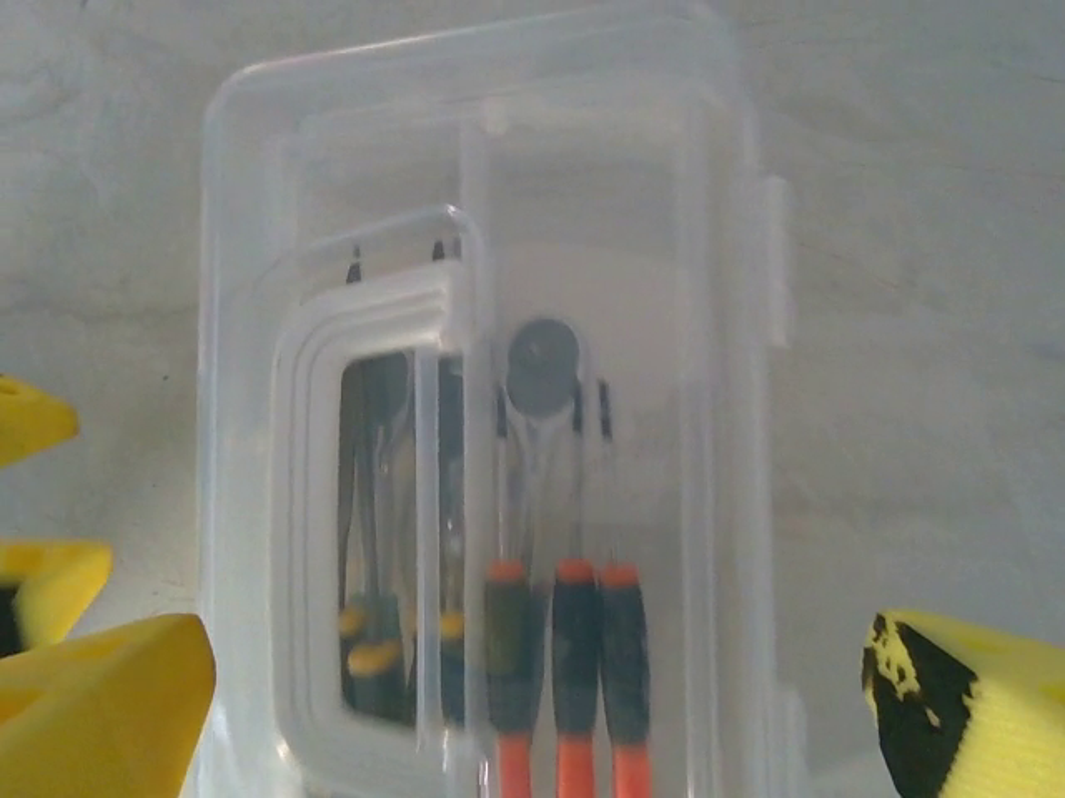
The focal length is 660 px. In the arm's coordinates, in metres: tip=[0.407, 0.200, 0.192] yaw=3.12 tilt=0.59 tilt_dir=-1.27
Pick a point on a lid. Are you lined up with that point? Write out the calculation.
Lid: pixel (583, 150)
Spot straight below the gripper: (624, 530)
Error right in the picture ≈ -0.012 m
Error up in the picture ≈ 0.158 m
Picture right, in the arm's axes = (cos(yaw), sin(yaw)) = (cos(3.12), sin(3.12)) = (-1.000, 0.022)
Picture up, in the arm's axes = (-sin(yaw), cos(yaw)) = (-0.022, -1.000)
Move = error right × picture right + error up × picture up = -0.012 × (-1.000, 0.022) + 0.158 × (-0.022, -1.000) = (0.009, -0.158) m
Goal = tip + move = (0.407, 0.200) + (0.009, -0.158) = (0.416, 0.042) m
Length of the move = √(0.009² + (-0.158)²) = 0.158 m
Lined up (within 0.02 m)? 0.158 ≥ 0.02, so no
